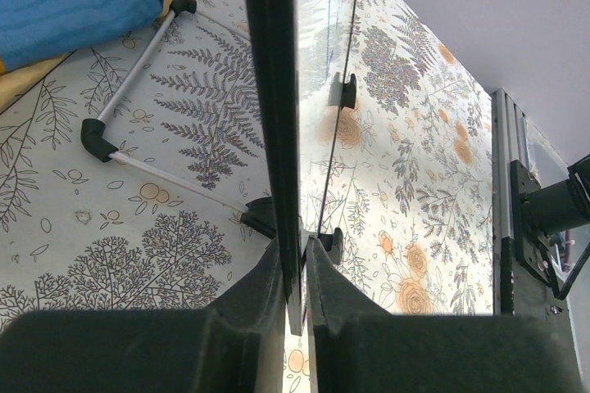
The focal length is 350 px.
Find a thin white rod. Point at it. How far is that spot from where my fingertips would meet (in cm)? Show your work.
Where the fingertips would meet: pixel (297, 244), depth ~ 14.9 cm
Thin white rod: pixel (118, 155), depth ~ 19.4 cm
Forward = object depth - fingertip depth = 19.4 - 14.9 = 4.5 cm
Right of the fingertips ~ -10.0 cm
Down from the fingertips ~ -4.3 cm
Straight-line distance = sqrt(forward**2 + right**2 + down**2) = sqrt(4.5**2 + (-10.0)**2 + (-4.3)**2) = 11.8 cm
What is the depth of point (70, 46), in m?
0.195
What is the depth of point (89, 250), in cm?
17.2
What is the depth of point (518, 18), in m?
0.592
